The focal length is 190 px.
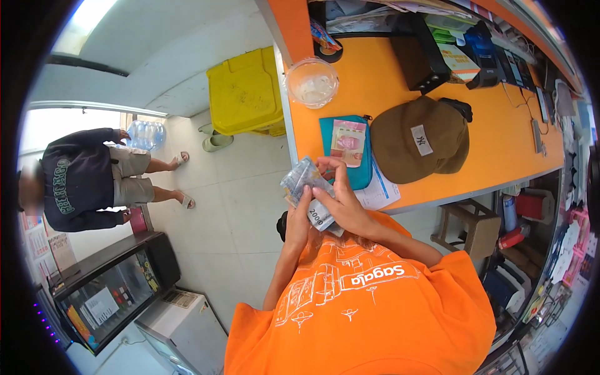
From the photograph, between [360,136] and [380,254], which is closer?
[380,254]

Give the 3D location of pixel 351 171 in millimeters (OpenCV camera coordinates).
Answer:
(83, -35, 390)

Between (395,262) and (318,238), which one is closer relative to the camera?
(395,262)

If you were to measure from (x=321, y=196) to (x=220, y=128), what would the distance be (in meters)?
0.674

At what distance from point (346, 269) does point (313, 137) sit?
0.268 metres

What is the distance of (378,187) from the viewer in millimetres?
403

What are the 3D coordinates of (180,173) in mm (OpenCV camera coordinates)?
(-1163, -130, 1405)

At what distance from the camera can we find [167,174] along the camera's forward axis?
1399 millimetres

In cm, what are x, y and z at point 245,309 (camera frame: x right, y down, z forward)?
(-13.1, 23.9, 30.7)

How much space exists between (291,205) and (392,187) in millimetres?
233

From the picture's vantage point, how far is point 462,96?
0.323 metres

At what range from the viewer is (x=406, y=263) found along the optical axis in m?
0.231

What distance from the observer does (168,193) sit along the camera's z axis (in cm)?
126.1

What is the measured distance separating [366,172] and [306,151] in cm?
13.4

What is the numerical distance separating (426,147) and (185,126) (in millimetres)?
1724

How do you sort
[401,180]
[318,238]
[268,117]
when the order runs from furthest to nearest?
[268,117] → [401,180] → [318,238]

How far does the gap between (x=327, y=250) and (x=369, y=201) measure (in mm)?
173

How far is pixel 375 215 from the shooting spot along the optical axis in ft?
1.253

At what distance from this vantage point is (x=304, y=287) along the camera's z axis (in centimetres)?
23.9

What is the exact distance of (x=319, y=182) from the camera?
326 mm

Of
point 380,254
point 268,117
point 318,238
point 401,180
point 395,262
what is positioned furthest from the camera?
point 268,117

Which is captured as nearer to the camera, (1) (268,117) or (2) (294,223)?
(2) (294,223)

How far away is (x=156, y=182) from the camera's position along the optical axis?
137.6cm
